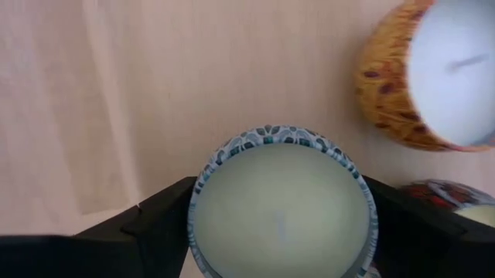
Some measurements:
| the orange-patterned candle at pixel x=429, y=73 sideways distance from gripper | Right 0.05m. |
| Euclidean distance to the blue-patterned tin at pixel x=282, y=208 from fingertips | 0.03m. |
